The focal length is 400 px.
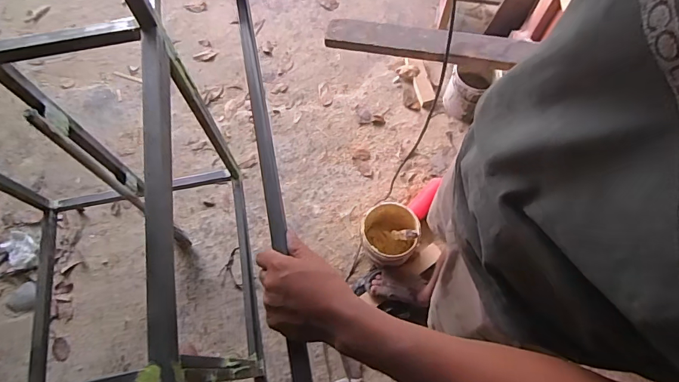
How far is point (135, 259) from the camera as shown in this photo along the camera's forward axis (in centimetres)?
145.3

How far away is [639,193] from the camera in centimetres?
23.1

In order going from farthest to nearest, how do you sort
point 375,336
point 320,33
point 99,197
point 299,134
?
1. point 320,33
2. point 299,134
3. point 99,197
4. point 375,336

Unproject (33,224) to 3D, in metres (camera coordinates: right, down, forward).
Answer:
(-1.157, 0.125, 1.515)

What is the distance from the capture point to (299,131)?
1.65 meters

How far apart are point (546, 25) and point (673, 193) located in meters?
1.30

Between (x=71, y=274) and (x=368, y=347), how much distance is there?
1433 millimetres

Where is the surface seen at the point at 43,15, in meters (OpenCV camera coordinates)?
(-1.416, -0.840, 1.913)

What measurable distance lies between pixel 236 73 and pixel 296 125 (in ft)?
1.30

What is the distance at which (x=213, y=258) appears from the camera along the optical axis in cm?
145.2

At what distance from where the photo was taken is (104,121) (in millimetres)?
1767

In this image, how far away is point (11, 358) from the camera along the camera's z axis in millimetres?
1324

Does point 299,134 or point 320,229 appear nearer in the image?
point 320,229

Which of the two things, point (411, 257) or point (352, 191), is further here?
point (352, 191)

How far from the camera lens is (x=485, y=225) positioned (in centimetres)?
41.8

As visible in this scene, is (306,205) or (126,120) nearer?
(306,205)

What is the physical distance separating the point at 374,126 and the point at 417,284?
2.219 feet

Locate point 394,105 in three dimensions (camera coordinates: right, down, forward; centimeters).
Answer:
(23.1, -36.3, 169.6)

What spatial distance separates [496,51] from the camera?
668 millimetres

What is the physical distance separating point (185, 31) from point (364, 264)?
1.37 metres

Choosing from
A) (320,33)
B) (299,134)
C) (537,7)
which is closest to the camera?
(537,7)

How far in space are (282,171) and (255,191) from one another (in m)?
0.13

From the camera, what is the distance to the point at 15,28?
6.317 feet
